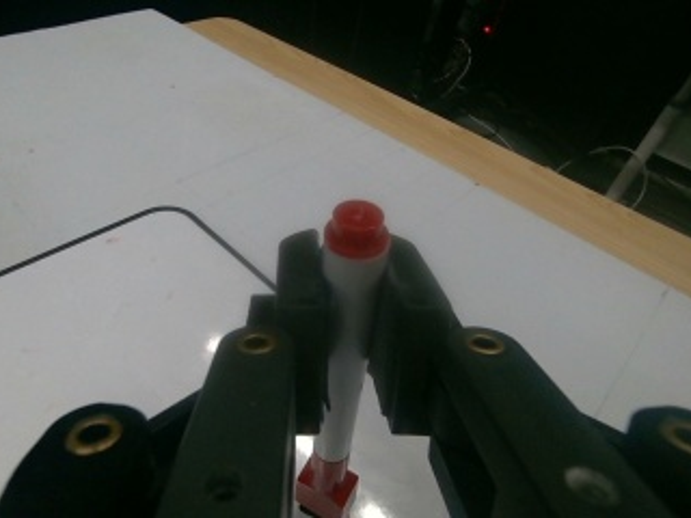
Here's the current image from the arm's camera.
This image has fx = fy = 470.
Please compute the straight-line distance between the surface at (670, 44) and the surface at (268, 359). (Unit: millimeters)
About 1609 millimeters.

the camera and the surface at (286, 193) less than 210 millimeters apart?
No

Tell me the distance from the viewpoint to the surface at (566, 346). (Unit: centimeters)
Looks like 23.1 centimeters.

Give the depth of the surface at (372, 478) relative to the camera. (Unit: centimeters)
The surface at (372, 478) sits about 16.5 centimeters away.

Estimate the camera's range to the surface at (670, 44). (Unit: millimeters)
About 1301 millimeters from the camera.

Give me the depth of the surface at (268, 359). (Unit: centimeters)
It's 6.7 centimeters away.

